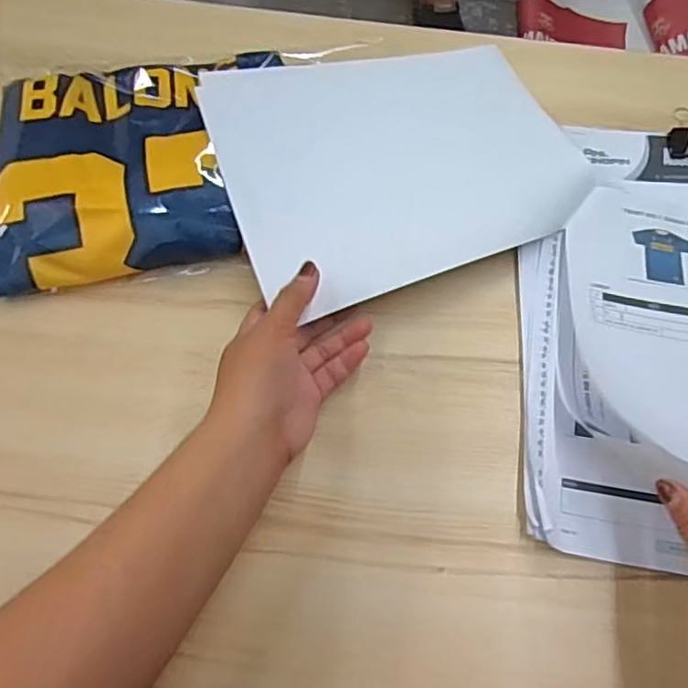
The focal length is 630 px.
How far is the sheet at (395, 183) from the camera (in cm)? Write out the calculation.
Endpoints: (246, 255), (577, 147)
Physical span ≈ 28.2 cm
Span in pixels = √((577 − 246)² + (255 − 147)²) = 348 px
Distance = focal length × physical span ÷ span in pixels = 630 × 28.2 ÷ 348 = 51.1 cm
